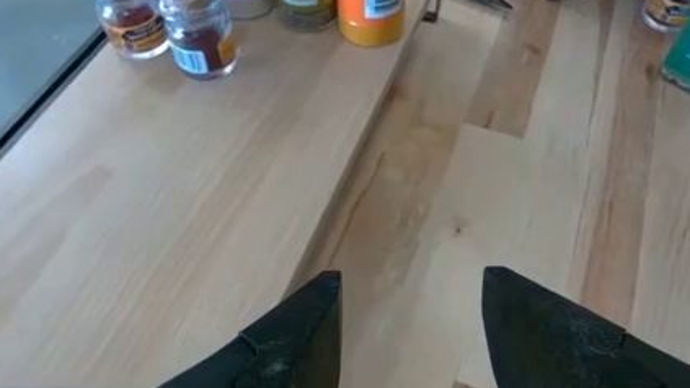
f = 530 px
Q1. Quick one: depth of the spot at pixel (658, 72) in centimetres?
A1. 41.1 centimetres

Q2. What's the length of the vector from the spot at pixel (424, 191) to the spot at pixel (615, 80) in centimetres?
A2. 18.8 centimetres

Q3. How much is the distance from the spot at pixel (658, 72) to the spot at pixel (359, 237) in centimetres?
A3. 27.9 centimetres

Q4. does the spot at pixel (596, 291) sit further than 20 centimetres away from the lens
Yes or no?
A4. Yes

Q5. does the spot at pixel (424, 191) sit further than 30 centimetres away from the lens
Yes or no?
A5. Yes

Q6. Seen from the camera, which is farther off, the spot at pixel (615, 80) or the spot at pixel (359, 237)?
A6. The spot at pixel (615, 80)

